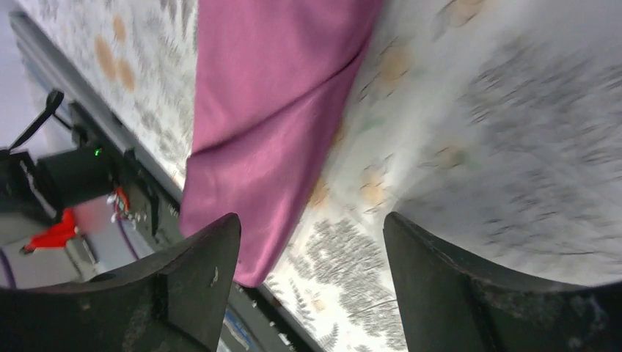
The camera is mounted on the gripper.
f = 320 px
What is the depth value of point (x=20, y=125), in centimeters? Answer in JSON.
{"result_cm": 56.6}
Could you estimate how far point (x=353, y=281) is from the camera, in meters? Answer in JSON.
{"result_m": 0.183}
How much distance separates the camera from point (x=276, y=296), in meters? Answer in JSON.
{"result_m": 0.247}
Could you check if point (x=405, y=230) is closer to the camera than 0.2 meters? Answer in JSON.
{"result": true}
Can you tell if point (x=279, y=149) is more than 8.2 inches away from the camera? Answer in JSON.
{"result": false}
